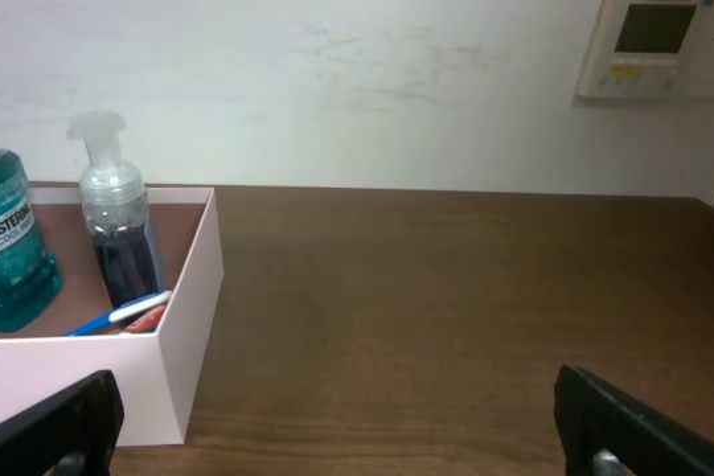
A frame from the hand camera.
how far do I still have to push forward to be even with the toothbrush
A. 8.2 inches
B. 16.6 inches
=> A
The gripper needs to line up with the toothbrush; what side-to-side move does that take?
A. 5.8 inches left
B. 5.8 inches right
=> A
